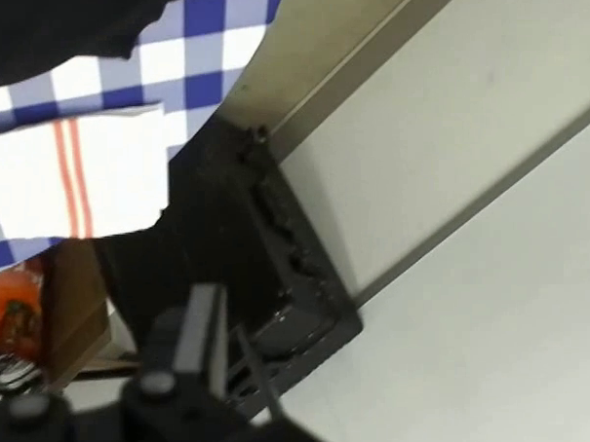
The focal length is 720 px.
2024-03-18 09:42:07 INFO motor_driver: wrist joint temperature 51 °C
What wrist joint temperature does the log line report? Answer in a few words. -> 51 °C
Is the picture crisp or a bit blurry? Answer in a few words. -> A bit blurry
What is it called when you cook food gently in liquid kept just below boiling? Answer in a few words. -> Simmering
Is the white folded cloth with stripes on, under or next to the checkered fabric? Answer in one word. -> On
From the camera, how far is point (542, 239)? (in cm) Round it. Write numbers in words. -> One hundred thirty-two centimetres
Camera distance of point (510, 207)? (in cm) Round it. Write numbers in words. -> One hundred thirty-seven centimetres
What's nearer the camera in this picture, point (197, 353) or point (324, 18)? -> Point (197, 353)
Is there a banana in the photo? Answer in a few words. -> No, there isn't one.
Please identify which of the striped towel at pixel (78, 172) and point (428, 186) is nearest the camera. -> The striped towel at pixel (78, 172)
